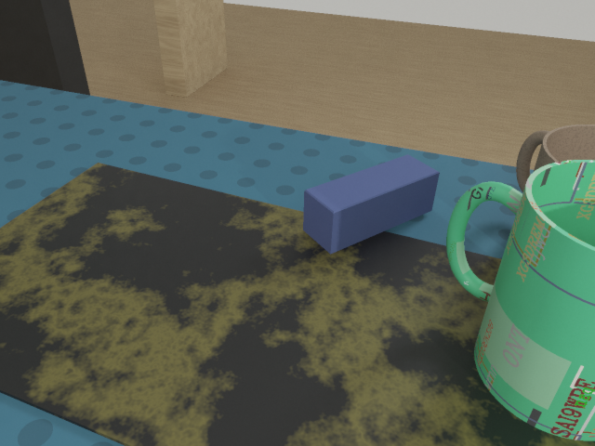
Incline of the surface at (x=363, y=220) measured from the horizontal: 90 degrees
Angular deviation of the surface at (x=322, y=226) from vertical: 0 degrees
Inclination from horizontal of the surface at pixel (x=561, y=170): 90 degrees
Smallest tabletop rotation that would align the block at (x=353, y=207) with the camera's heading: 55 degrees
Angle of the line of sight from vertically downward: 54 degrees
